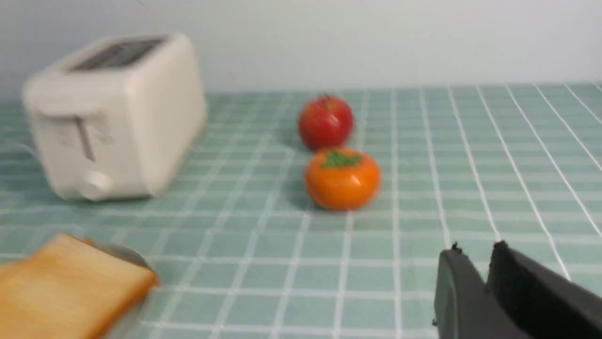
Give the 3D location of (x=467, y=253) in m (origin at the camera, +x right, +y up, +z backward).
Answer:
(0.150, -0.072, -0.408)

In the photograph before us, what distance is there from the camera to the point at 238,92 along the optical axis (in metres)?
0.841

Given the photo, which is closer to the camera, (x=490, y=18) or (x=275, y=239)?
(x=275, y=239)

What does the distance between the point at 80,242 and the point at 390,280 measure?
275 mm

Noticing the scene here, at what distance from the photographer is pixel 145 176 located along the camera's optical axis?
1.613ft

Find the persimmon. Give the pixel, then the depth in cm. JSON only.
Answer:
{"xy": [341, 178], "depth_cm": 44.3}

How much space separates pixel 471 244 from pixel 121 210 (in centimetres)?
40.1

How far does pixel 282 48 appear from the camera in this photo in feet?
2.549

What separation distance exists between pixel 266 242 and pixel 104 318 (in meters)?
0.169

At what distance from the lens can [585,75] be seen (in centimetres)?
72.4

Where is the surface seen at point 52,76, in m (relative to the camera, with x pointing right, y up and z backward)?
(-0.277, 0.109, -0.460)

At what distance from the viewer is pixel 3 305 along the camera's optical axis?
0.312m

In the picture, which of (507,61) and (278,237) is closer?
(278,237)

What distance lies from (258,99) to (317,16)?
18.2 cm

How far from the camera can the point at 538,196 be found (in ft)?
1.562

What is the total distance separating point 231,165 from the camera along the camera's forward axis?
0.600 meters

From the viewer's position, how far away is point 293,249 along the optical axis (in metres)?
0.434

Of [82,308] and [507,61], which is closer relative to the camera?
[82,308]
